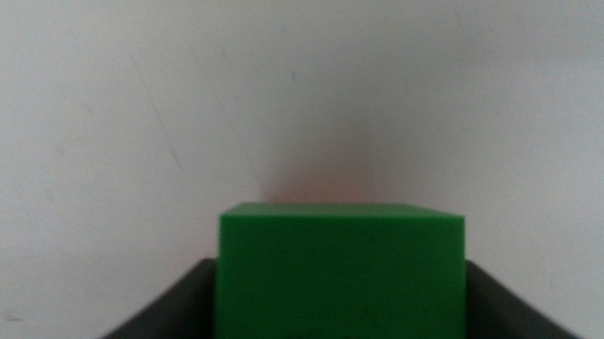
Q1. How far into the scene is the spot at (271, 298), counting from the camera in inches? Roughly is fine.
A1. About 4 in

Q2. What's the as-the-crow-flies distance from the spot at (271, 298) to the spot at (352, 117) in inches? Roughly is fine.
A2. About 4 in

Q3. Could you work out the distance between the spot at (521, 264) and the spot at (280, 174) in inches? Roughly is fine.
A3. About 4 in

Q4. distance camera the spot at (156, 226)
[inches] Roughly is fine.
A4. About 7 in

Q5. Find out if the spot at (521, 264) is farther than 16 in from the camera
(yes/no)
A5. No

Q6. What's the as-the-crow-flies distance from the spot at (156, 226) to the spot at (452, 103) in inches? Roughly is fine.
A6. About 5 in

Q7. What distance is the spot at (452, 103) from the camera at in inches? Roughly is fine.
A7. About 8 in

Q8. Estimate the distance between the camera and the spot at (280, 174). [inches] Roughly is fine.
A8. About 7 in

